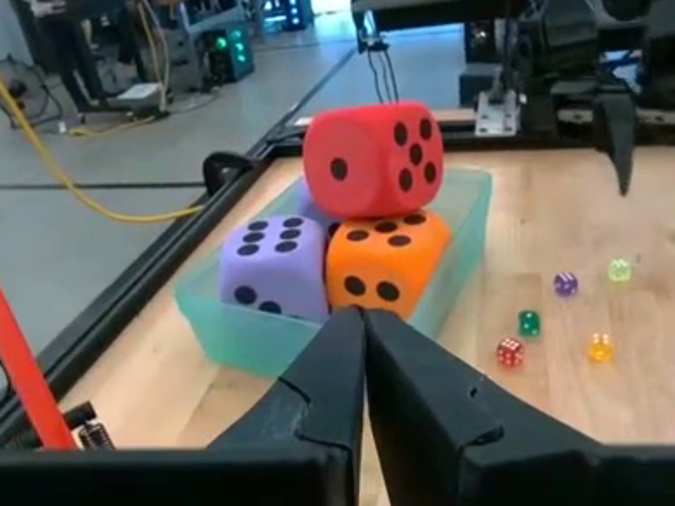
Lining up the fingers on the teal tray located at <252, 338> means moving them 5 cm left and 15 cm down.
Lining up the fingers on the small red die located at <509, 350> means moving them 13 cm right and 15 cm down.
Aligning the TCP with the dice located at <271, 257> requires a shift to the left.
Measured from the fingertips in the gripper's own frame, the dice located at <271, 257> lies 4 cm left, 10 cm down and 27 cm forward.
